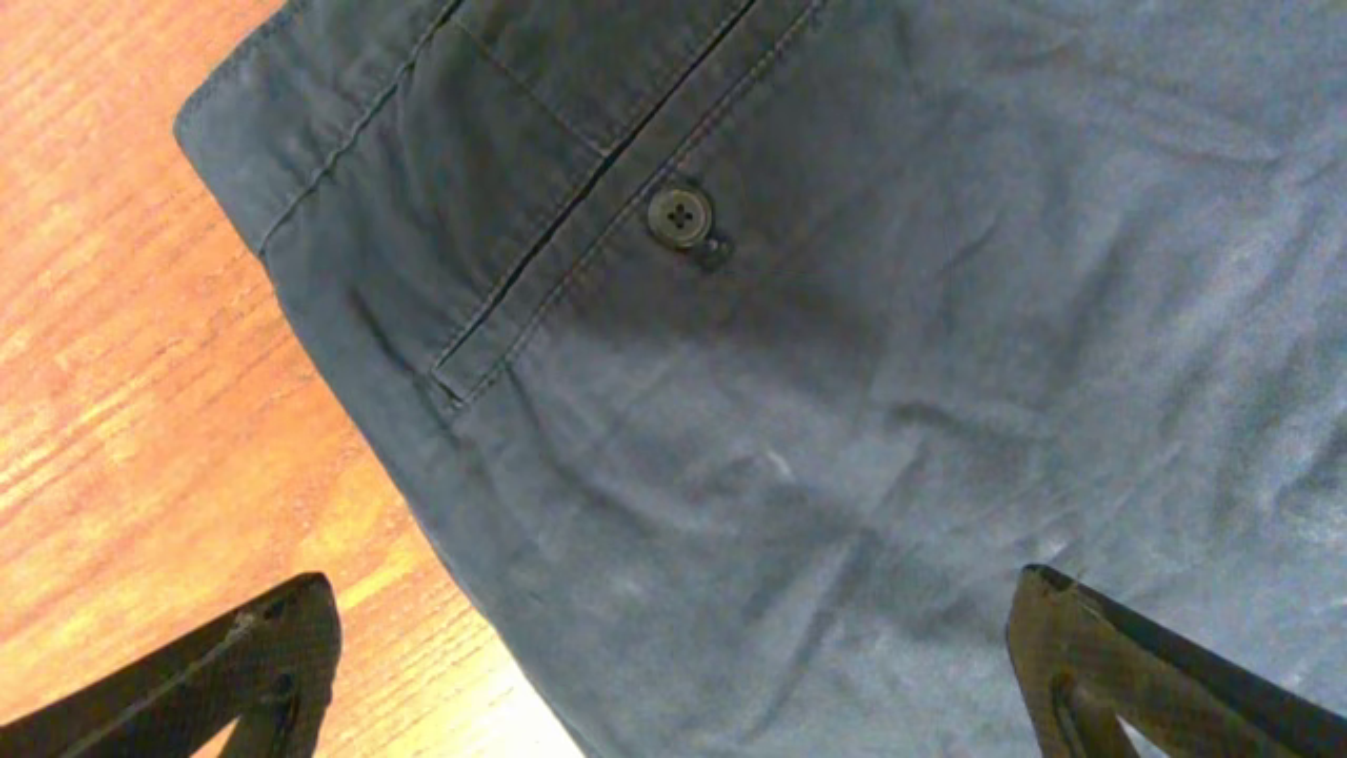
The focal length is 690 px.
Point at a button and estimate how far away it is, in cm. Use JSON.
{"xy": [680, 207], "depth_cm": 16.5}
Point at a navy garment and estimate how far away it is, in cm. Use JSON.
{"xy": [741, 443], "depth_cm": 16.6}
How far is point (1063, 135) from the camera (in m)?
0.153
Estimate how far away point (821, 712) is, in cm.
16.6
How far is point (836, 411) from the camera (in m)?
0.163
